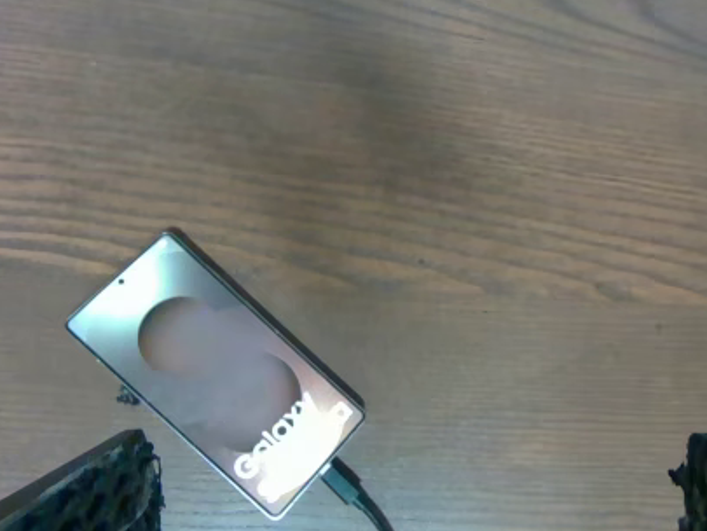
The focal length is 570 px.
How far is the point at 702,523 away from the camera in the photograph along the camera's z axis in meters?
0.090

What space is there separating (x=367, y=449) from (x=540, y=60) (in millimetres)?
307

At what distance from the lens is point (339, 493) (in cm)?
33.7

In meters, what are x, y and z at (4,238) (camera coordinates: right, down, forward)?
(-0.202, -0.016, 0.363)

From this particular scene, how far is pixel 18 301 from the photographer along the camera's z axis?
1.165 ft

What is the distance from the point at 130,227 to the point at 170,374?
0.312 ft

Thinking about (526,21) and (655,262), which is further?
(526,21)

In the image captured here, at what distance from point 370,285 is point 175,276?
0.117 metres

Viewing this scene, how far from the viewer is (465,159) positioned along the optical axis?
394mm

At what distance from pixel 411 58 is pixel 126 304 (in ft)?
0.822

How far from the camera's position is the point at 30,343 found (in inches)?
13.78

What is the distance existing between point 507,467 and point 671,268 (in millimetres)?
188

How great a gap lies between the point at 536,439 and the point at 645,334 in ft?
0.357

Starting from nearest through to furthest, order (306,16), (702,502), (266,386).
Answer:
1. (702,502)
2. (266,386)
3. (306,16)

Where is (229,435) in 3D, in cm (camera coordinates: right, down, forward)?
(-6.9, 9.7, 33.7)

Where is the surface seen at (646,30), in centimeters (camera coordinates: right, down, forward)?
(23.7, -19.1, 42.9)

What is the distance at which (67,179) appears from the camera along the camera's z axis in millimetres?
374

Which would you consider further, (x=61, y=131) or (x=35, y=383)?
(x=61, y=131)

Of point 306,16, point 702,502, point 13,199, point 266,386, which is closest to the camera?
point 702,502

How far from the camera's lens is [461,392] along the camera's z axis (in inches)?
14.08

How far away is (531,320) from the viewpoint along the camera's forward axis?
0.371 metres

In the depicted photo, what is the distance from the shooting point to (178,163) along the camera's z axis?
38.1 cm

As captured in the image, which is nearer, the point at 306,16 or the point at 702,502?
the point at 702,502
